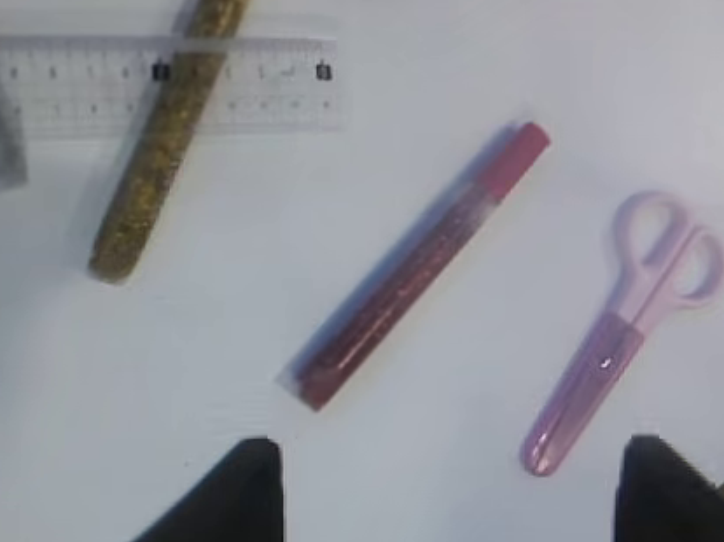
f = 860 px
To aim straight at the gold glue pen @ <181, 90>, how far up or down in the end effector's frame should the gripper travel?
Around 0.029 m up, I think.
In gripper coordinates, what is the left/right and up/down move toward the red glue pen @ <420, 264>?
The gripper should go 0.009 m left and 0.032 m down.
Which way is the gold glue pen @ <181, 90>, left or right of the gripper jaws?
Left.
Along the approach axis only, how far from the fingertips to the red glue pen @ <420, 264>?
About 0.177 m along the axis.
